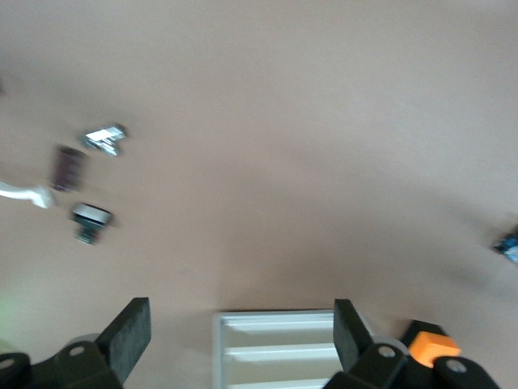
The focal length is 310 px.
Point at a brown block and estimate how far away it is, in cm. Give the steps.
Pixel: (68, 167)
Endpoints: (63, 192), (72, 147)
Size in the image = √((72 − 63)² + (192 − 147)²) = 46 px
Physical size ≈ 6.7 cm
Distance from the camera = focal length × physical size ÷ size in the image = 310 × 6.7 ÷ 46 = 45.2 cm
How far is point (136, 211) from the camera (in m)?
0.509
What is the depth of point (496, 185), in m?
0.554
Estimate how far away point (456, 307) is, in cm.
66.0
